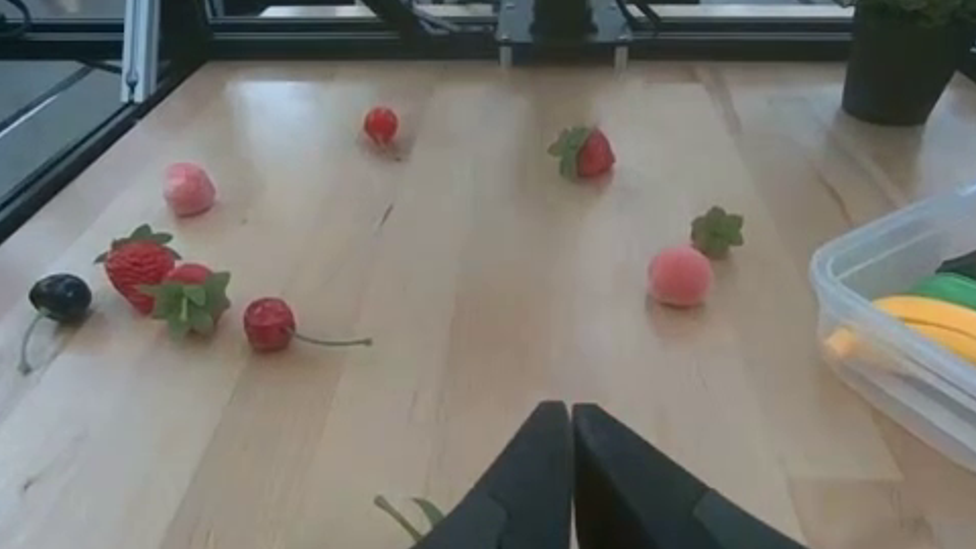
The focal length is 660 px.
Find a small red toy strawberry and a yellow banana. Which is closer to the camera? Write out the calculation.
Small red toy strawberry: at (137, 261), depth ~ 33.5 cm
Yellow banana: at (968, 332), depth ~ 27.1 cm
Depths: 27.1 < 33.5
Answer: yellow banana
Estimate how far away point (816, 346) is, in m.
0.32
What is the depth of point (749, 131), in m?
0.51
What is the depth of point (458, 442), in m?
0.28
